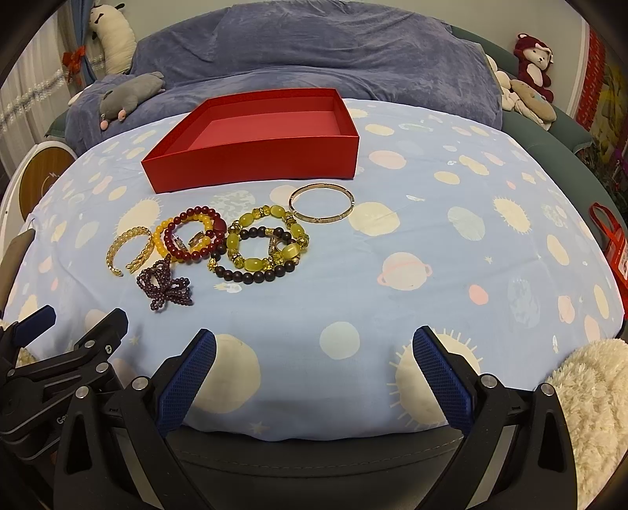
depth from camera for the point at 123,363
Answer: About 127 mm.
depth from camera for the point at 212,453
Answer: About 101 mm.
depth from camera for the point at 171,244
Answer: About 185 mm.
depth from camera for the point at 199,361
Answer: About 94 mm.
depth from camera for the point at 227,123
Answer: About 364 mm.
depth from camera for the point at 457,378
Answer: About 69 mm.
